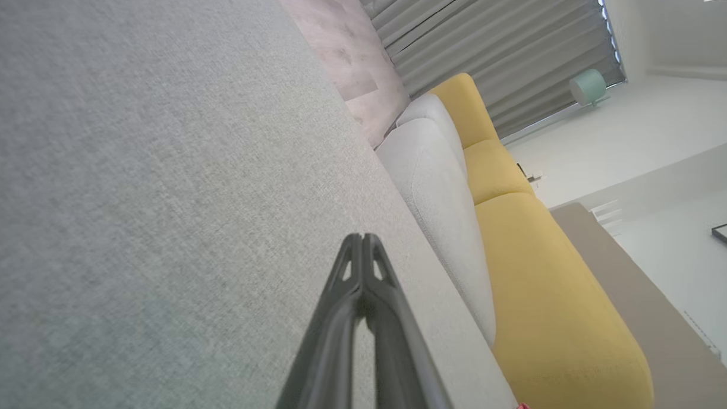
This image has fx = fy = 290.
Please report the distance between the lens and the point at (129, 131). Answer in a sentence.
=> The point at (129, 131) appears at a camera distance of 0.13 m.
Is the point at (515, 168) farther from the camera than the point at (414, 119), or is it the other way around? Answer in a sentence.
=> Between the point at (515, 168) and the point at (414, 119), the one lying at greater depth is the point at (515, 168).
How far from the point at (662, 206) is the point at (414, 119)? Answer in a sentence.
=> distance from the point at (414, 119) to the point at (662, 206) is roughly 1.56 m
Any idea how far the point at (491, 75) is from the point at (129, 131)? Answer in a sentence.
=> The straight-line distance between the point at (491, 75) and the point at (129, 131) is 3.77 m.
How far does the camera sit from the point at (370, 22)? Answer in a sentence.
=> In camera coordinates, the point at (370, 22) has a depth of 3.24 m.
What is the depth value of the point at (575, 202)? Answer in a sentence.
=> The camera is separated from the point at (575, 202) by 1.77 m.
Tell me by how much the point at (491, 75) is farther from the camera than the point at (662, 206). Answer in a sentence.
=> The depth gap between the point at (662, 206) and the farther point at (491, 75) is 1.64 m.
